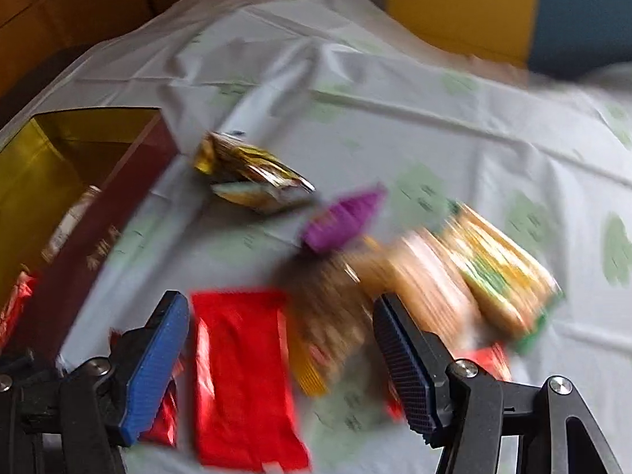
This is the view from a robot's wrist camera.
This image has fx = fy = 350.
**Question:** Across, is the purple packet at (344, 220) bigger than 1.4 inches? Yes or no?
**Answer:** no

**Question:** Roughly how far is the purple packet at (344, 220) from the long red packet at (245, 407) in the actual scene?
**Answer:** 4.7 inches

